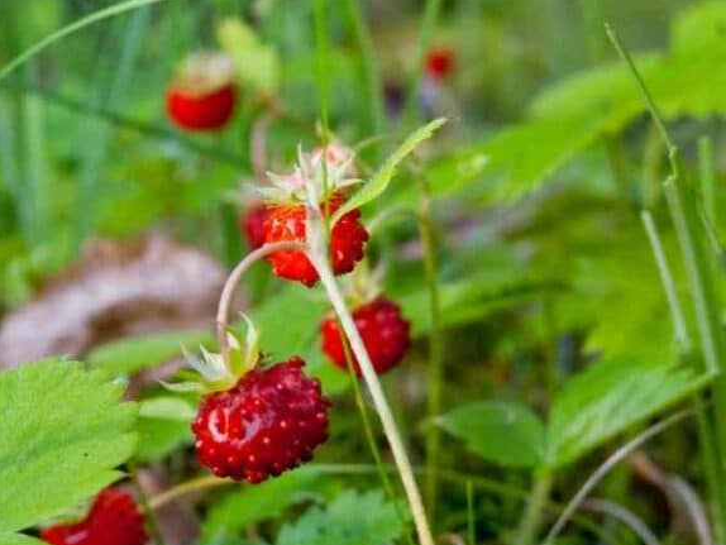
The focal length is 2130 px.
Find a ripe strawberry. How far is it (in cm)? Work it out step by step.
Location: (262, 422)
Opposite edges: (196, 457), (321, 392)
Size in pixels = √((321 − 196)² + (457 − 392)²) = 141 px
Physical size ≈ 1.2 cm
Depth = focal length × physical size ÷ size in pixels = 2130 × 1.2 ÷ 141 = 18.1 cm
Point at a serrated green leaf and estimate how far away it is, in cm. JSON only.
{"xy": [24, 443], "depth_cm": 19.1}
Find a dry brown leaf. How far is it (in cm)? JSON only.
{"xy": [106, 302], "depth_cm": 29.4}
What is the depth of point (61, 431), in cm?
19.0
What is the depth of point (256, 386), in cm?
19.0
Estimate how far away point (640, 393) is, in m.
0.216
